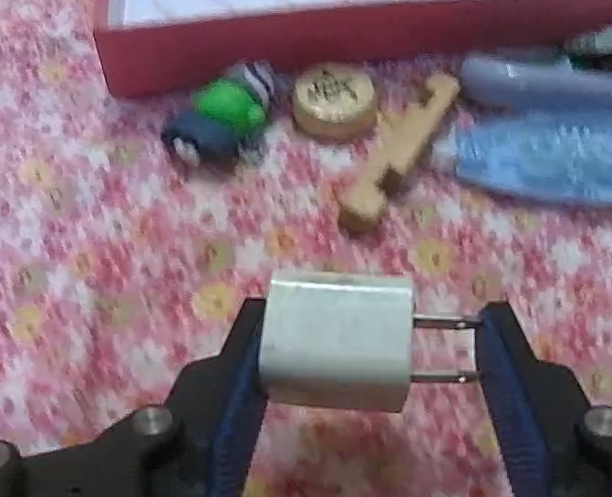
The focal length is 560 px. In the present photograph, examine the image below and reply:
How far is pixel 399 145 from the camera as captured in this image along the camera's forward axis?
0.182 metres

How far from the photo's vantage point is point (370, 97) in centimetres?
19.3

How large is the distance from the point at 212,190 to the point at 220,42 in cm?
5.7

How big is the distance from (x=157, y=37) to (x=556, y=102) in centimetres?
15.0

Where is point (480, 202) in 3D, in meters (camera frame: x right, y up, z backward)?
(0.058, 0.015, -0.180)

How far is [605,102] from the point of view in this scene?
0.619 ft

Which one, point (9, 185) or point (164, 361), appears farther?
point (9, 185)

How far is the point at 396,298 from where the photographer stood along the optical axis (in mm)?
105

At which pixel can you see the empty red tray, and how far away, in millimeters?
[396,32], 205 millimeters

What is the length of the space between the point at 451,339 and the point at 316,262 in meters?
0.047

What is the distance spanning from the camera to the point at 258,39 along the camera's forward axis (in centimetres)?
19.6

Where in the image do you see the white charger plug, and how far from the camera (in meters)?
(337,339), 0.102 meters

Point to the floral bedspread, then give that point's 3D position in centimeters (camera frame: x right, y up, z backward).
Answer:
(31,205), at (-9.8, 1.2, -18.2)

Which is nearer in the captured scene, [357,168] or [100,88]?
[357,168]

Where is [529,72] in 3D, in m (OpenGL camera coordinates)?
(0.083, 0.065, -0.189)

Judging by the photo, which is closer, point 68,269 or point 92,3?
point 68,269

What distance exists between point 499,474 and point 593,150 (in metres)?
0.119

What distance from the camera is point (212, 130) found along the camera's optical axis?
18.4cm

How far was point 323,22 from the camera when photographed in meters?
0.194

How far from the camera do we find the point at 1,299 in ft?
0.534
